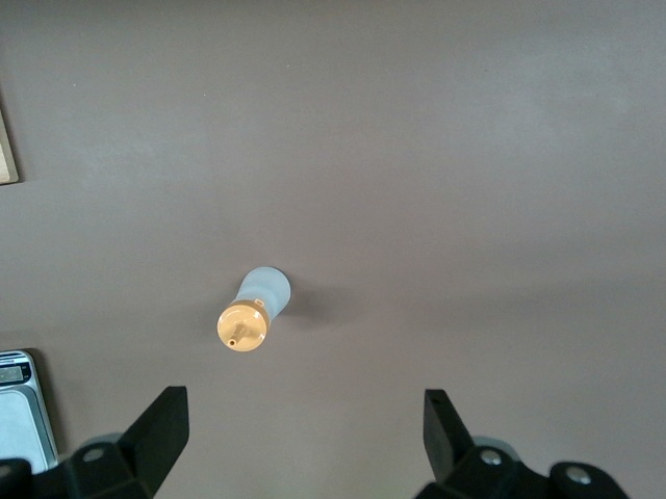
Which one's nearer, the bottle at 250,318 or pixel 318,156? bottle at 250,318
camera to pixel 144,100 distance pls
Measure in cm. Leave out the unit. 53.7
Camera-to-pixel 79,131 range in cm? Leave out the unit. 54.4
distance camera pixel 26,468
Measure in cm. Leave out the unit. 12.5
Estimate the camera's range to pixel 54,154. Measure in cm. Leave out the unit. 55.0
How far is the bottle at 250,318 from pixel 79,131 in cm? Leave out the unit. 37.0
